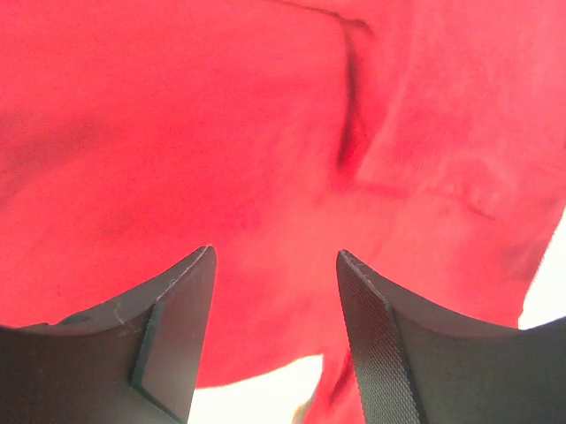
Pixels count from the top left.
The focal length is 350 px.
<question>My fingers vs the red cloth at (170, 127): how far apart, left to right?</question>
<answer>5.5 centimeters left.</answer>
<question>What is the remaining forward travel for the fingers to reach the red cloth?</question>
<answer>7.1 centimeters.</answer>
